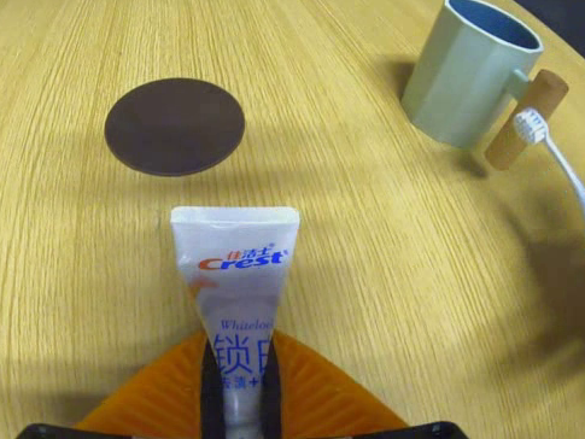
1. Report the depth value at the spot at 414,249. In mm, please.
About 219 millimeters
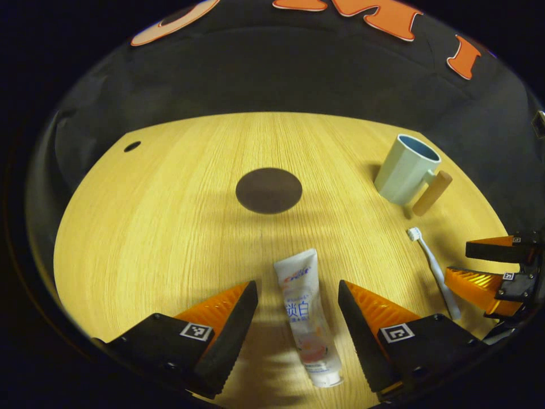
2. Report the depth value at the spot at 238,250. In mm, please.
About 184 millimeters
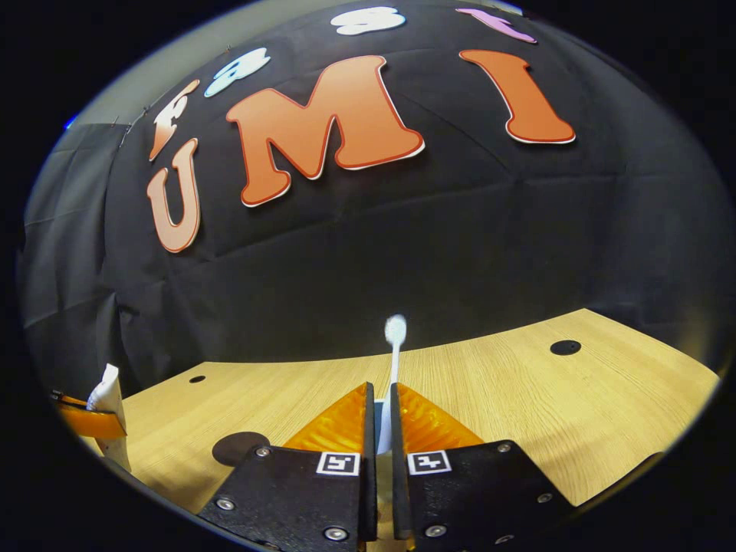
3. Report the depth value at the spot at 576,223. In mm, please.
About 321 millimeters
